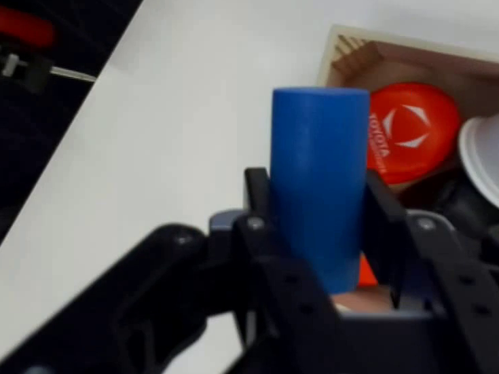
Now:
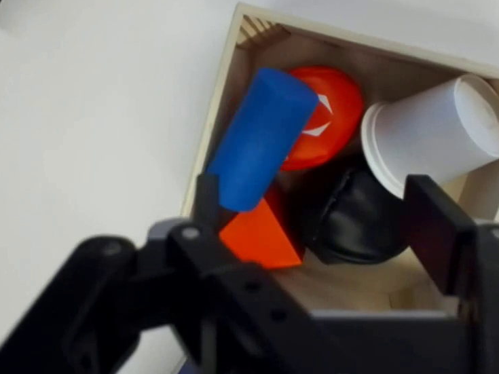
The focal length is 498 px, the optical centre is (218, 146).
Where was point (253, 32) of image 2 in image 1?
[348, 50]
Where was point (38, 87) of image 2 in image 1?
[146, 117]
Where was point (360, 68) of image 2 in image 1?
[455, 88]
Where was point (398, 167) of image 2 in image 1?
out of view
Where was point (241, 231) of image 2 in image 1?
hidden
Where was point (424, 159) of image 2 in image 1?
out of view
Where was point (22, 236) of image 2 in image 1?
hidden
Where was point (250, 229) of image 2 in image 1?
hidden
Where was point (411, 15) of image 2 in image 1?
out of view
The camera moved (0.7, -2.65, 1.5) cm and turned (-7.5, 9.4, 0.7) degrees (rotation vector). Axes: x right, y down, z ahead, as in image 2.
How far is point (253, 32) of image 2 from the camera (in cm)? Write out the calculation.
Match in image 1: (348, 50)
Lens distortion: small
Corrected for the turn = (348, 50) rotated by (7.5, -9.4, -0.7) degrees = (265, -17)
Shift in y = -17 - 32 = -49 px
Pixels from centre = -17 - 146 = -163 px
Depth = (focal length · move down - pixels from centre · move ahead) / shift = (498 · (-2.65) - (-163) · 1.5) / (-49) = (-1319.7 - (-244.5)) / (-49) = -1075.2 / (-49) = 21.9 cm
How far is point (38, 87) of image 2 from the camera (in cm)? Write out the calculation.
Match in image 1: (146, 117)
Lens distortion: small
Corrected for the turn = (146, 117) rotated by (7.5, -9.4, -0.7) degrees = (57, 50)
Shift in y = 50 - 87 = -37 px
Pixels from centre = 50 - 146 = -96 px
Depth = (focal length · move down - pixels from centre · move ahead) / shift = (498 · (-2.65) - (-96) · 1.5) / (-37) = (-1319.7 - (-144)) / (-37) = -1175.7 / (-37) = 31.8 cm
